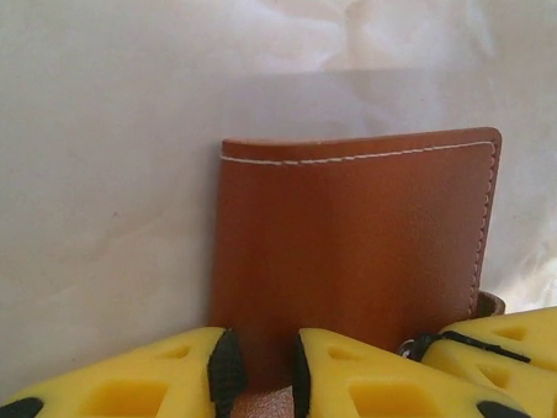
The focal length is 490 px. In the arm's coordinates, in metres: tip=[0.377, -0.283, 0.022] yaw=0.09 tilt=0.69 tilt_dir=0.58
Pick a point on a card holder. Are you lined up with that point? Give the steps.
Card holder: pixel (355, 231)
Going straight down, the gripper lands at: (258, 350)
Gap right in the image ≈ 0.019 m
Gap up in the image ≈ 0.022 m
Image right, in the arm's axes = (cos(yaw), sin(yaw)) = (cos(0.09), sin(0.09)) = (0.996, 0.090)
Image up, in the arm's axes = (-sin(yaw), cos(yaw)) = (-0.090, 0.996)
Move = gap right * image right + gap up * image up = 0.019 * (0.996, 0.090) + 0.022 * (-0.090, 0.996) = (0.017, 0.024) m
New position = tip + move = (0.377, -0.283) + (0.017, 0.024) = (0.394, -0.259) m
Distance to move = sqrt(0.017^2 + 0.024^2) = 0.029 m
Lined up (within 0.02 m)? 0.029 >= 0.02, so no
